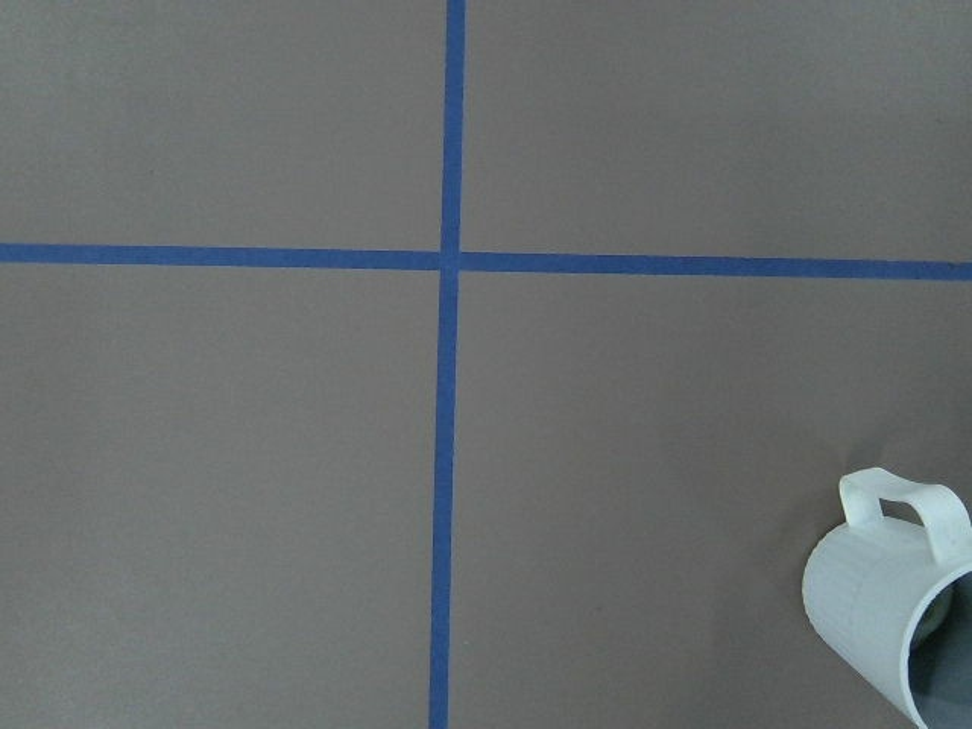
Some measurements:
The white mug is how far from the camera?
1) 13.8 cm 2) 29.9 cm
2)
